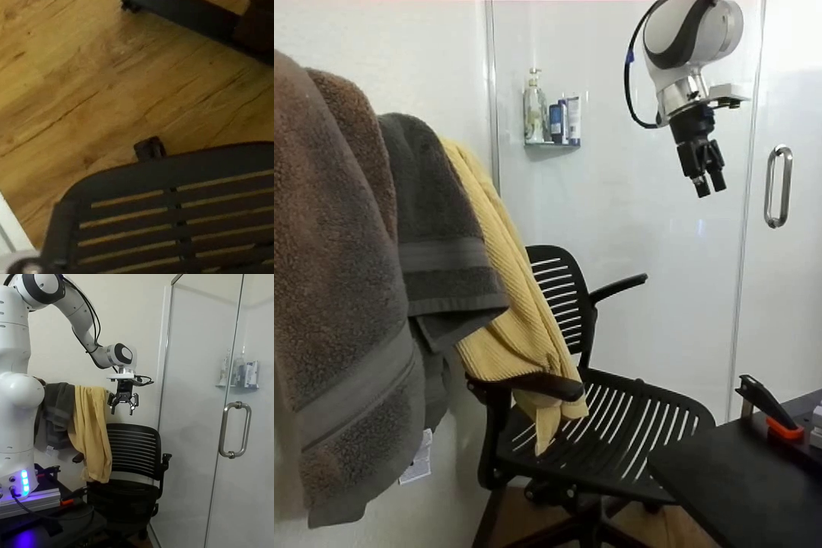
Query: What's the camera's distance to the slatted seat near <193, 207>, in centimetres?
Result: approx. 73.6 centimetres
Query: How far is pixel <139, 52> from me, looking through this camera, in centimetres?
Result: approx. 117.9 centimetres
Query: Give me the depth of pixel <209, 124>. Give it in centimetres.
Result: approx. 117.0 centimetres
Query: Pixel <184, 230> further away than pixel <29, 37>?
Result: nope
